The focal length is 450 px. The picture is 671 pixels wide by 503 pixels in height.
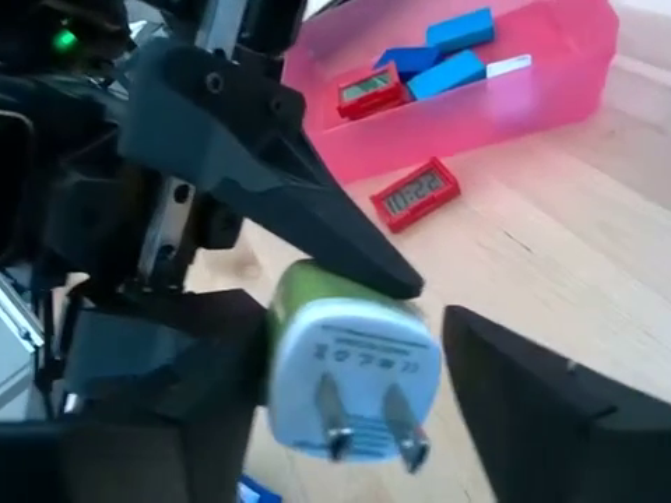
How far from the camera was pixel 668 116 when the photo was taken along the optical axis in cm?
31.6

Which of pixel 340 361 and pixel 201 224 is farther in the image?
pixel 201 224

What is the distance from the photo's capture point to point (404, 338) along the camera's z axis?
0.08 metres

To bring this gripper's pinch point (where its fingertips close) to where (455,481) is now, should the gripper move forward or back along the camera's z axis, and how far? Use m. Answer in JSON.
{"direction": "forward", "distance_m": 0.137}

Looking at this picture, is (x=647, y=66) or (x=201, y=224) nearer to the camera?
(x=201, y=224)

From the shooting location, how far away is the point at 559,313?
10.79 inches

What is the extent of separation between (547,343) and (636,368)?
44 millimetres

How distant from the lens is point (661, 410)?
0.201 ft

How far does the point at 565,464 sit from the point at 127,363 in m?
0.10

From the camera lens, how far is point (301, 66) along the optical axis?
19.53 inches

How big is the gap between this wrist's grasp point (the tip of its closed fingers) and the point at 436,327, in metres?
0.20

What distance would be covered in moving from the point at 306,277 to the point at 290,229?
1.2 cm

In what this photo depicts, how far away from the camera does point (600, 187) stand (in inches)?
12.13

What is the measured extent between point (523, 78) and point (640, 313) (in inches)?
6.80

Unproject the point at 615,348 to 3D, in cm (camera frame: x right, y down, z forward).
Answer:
(15.2, 5.3, 25.2)

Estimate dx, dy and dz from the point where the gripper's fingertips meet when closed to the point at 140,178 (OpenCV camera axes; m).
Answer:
(-0.060, -0.039, 0.013)

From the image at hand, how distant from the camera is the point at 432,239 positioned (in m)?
0.34

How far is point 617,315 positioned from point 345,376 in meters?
0.24

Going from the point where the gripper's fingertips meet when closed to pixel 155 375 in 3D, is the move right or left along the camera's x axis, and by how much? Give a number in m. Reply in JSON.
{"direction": "left", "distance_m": 0.035}

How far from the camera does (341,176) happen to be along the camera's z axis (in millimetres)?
404

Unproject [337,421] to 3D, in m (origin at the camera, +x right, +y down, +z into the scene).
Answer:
(0.000, 0.028, 0.075)

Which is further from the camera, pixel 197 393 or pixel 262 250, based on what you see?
pixel 262 250

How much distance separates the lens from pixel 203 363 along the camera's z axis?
0.244 ft

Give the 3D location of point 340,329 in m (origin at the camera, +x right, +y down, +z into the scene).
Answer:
(0.001, 0.014, 0.080)

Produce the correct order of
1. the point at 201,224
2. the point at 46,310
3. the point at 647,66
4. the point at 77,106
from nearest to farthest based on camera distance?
the point at 77,106
the point at 201,224
the point at 647,66
the point at 46,310

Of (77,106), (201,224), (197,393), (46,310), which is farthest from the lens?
(46,310)

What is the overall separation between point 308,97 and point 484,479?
0.39m
